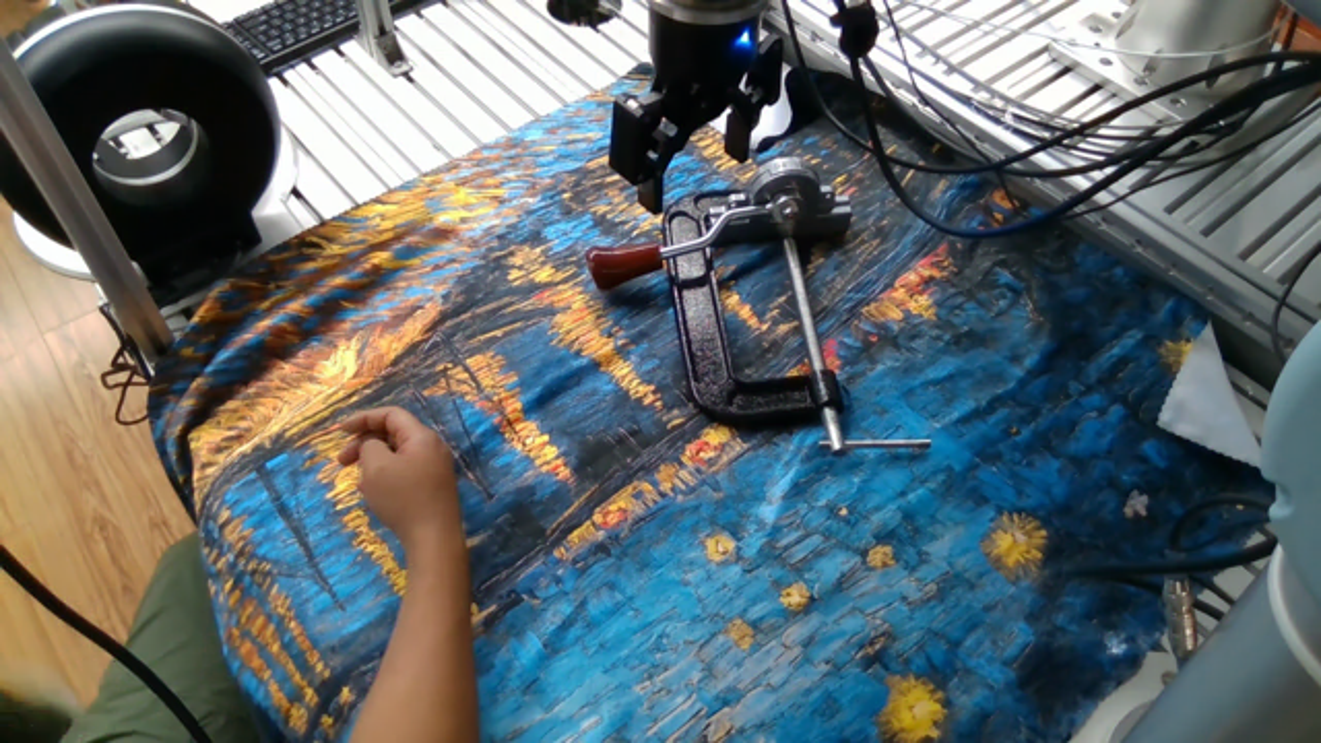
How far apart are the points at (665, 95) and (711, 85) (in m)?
0.040
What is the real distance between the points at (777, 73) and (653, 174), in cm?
12.5
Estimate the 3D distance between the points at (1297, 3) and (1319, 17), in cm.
1.0
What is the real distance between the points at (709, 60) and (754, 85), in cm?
12.1
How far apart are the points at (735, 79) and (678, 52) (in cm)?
7.5
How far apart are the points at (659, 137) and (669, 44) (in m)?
0.073
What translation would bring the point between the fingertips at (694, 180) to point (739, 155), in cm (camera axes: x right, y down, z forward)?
3.6, -2.2, 1.1
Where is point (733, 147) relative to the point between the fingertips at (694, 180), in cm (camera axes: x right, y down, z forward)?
3.2, -2.9, 1.2
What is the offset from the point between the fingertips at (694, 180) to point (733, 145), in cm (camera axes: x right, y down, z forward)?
3.2, -3.0, 1.0
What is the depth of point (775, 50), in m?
0.694
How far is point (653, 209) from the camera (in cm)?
72.3
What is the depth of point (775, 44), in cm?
69.0
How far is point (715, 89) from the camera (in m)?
0.677
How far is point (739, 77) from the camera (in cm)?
68.9
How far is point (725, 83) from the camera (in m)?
0.674
